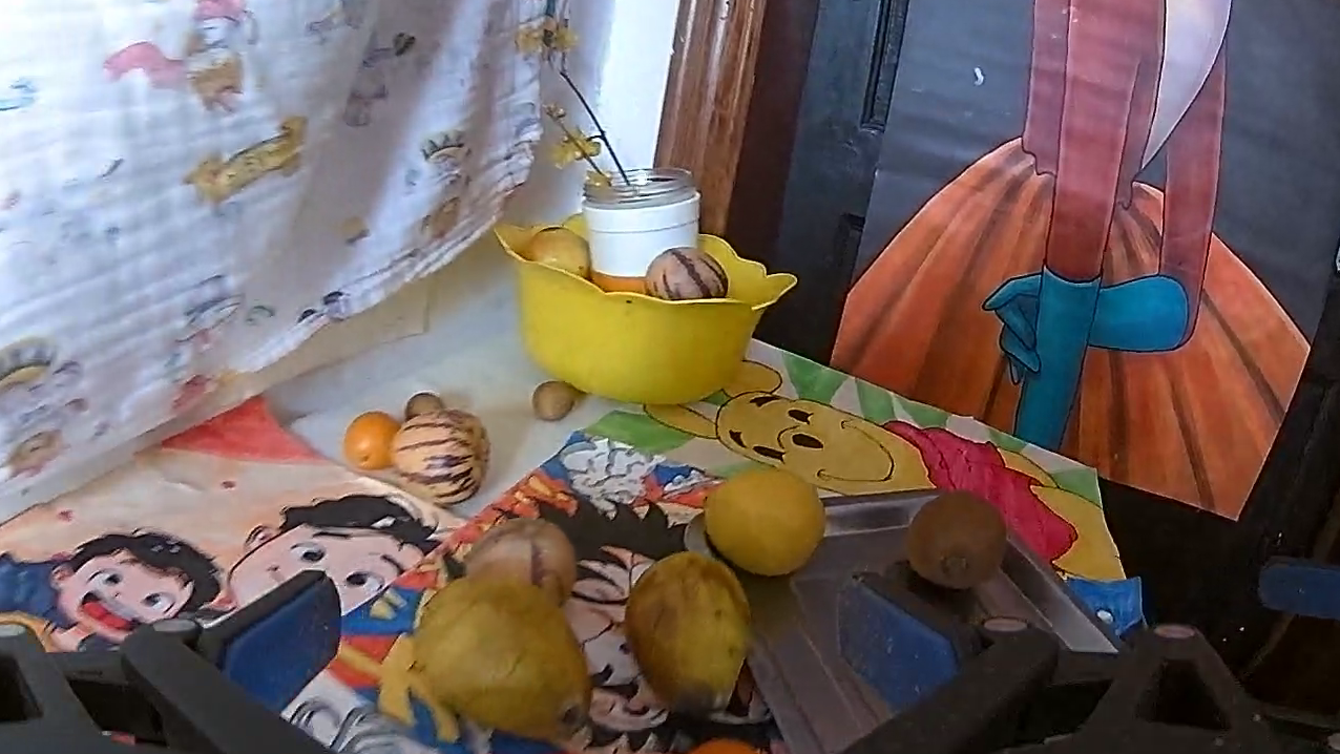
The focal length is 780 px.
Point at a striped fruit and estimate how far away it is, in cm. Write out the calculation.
Position in the image: (684, 274)
Endpoints: (645, 275), (724, 272)
Size in the image = √((724 − 645)² + (275 − 272)²) = 79 px
Physical size ≈ 5.1 cm
Distance from the camera = focal length × physical size / size in the image = 780 × 5.1 / 79 = 50.4 cm
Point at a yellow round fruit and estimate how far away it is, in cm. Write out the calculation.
Position in the image: (766, 521)
Endpoints: (710, 493), (817, 547)
Size in the image = √((817 − 710)² + (547 − 493)²) = 120 px
Physical size ≈ 6.2 cm
Distance from the camera = focal length × physical size / size in the image = 780 × 6.2 / 120 = 40.3 cm
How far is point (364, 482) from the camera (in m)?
0.42
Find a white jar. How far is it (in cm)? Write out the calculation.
Position in the image: (636, 217)
Endpoints: (587, 237), (698, 220)
Size in the image = √((698 − 587)² + (237 − 220)²) = 112 px
Physical size ≈ 7.8 cm
Distance from the camera = focal length × physical size / size in the image = 780 × 7.8 / 112 = 54.3 cm
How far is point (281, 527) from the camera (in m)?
0.37
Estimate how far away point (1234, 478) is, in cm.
71.1
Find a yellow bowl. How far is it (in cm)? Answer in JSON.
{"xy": [620, 346], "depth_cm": 51.5}
